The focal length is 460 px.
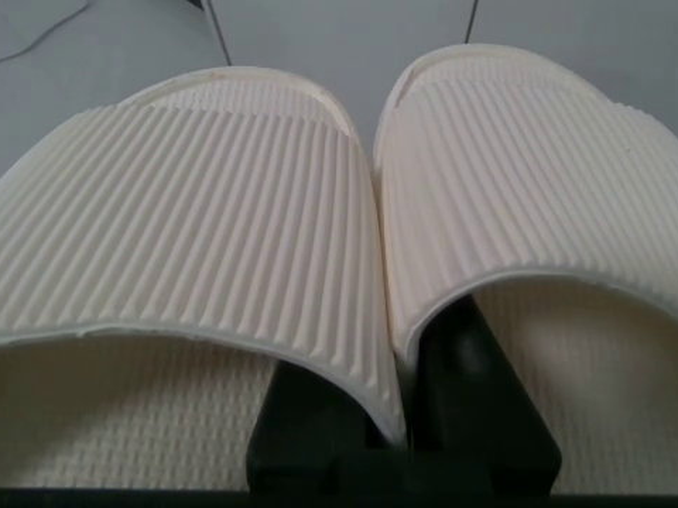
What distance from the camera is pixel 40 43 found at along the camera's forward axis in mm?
1025

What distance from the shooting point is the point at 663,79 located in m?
0.206

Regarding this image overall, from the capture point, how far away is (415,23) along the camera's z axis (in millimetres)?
279

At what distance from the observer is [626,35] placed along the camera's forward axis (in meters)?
0.204

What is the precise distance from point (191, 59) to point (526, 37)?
0.879 meters

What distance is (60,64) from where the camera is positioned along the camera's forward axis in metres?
0.993

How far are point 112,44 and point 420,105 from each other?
3.580ft

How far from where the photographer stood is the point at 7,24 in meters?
1.061

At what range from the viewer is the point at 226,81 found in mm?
163

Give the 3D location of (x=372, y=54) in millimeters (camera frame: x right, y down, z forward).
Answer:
(24, -142, 325)

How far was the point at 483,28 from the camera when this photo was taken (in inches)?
9.85

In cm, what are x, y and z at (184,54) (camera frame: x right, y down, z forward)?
(-32.6, -42.2, 96.5)

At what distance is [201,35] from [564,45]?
0.937 m

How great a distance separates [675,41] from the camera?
192mm

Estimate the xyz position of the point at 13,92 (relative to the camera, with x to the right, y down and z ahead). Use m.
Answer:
(-0.694, -0.345, 0.976)

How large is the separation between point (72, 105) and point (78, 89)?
4.0cm
